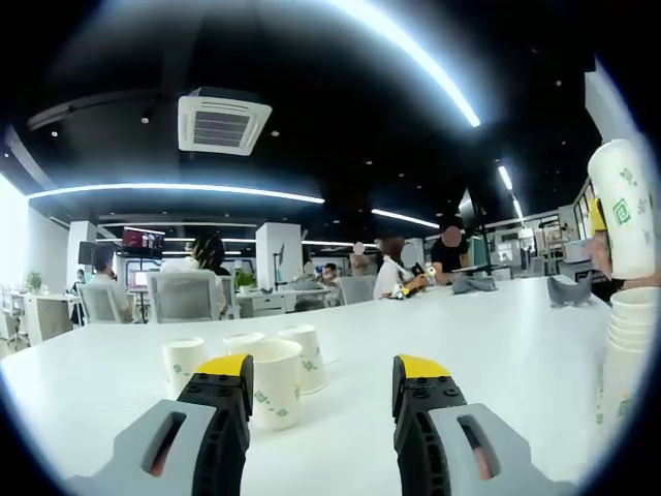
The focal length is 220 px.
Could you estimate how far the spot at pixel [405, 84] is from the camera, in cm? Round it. About 157 centimetres
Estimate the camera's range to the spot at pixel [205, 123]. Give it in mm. About 1652 millimetres
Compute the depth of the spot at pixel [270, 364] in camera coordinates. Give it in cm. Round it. About 16 centimetres
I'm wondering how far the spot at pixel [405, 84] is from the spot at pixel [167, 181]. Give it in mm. About 3860 millimetres
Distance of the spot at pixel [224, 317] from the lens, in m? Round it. About 1.36 metres
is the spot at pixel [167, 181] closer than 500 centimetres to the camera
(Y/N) Y
